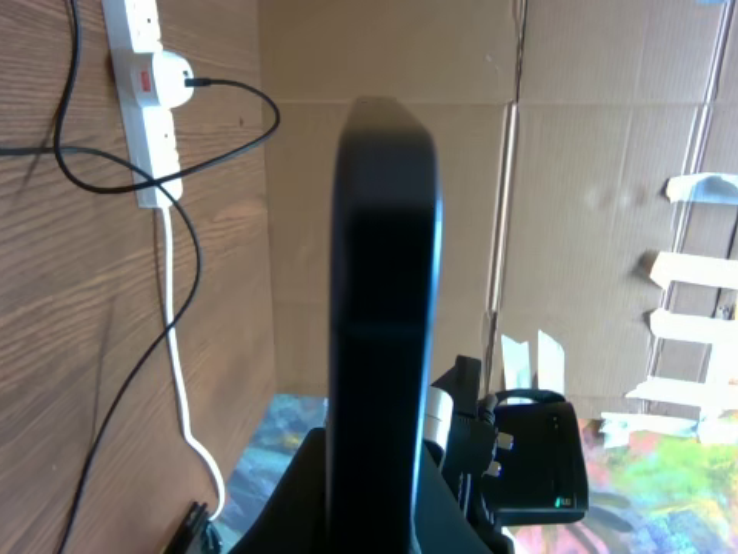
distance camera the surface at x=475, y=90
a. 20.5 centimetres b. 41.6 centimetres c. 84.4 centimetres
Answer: c
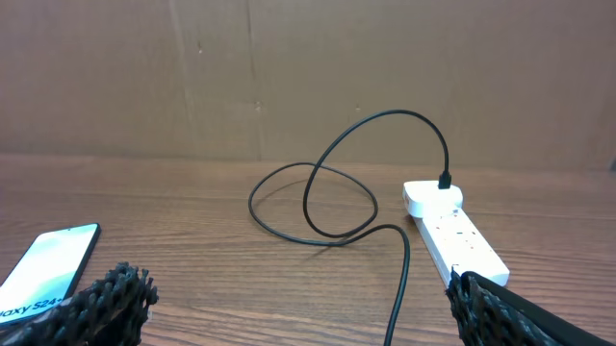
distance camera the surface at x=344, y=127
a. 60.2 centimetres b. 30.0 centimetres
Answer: a
